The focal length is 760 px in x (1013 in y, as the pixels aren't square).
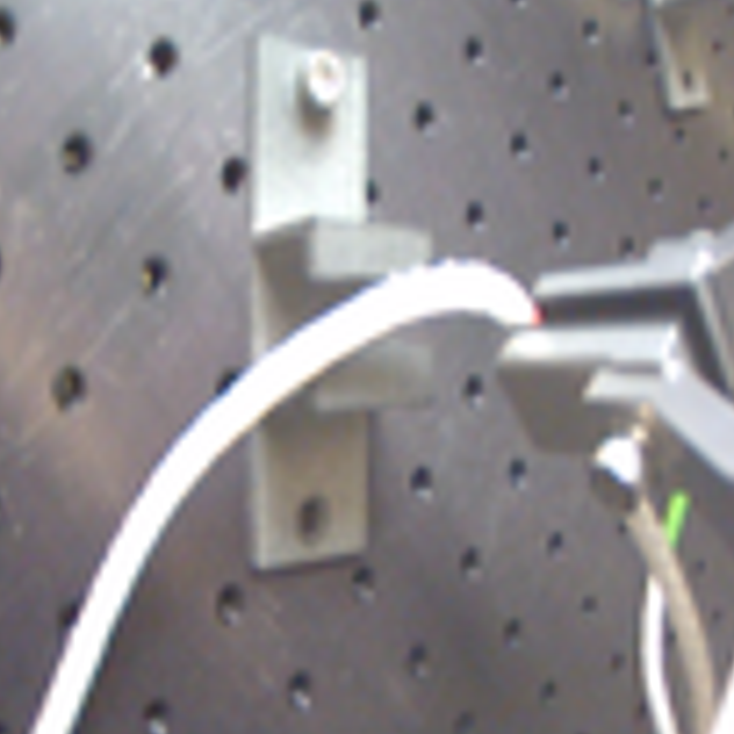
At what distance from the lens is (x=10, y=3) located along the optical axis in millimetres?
129

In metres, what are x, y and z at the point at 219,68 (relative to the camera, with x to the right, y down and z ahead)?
(-0.032, -0.048, 0.155)

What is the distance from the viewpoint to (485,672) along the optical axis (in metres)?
0.20

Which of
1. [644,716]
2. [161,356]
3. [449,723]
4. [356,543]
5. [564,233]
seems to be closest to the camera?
[161,356]

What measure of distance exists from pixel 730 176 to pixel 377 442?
7.49 inches

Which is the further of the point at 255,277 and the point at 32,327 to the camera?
the point at 255,277

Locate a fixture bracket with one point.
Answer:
(320, 291)

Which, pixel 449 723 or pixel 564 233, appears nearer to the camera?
pixel 449 723

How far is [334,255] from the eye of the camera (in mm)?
139

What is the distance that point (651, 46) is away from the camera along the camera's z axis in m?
0.25

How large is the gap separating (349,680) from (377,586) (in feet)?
0.06

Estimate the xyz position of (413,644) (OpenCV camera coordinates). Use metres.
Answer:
(0.012, 0.052, 0.185)

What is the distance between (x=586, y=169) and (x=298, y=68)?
104mm

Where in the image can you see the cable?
(226, 428)

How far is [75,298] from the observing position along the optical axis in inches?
5.43

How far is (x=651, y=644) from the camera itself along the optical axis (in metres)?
0.24

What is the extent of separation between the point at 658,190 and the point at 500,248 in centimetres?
8.5

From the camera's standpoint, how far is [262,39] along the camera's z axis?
157 mm

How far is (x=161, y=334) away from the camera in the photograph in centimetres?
14.8
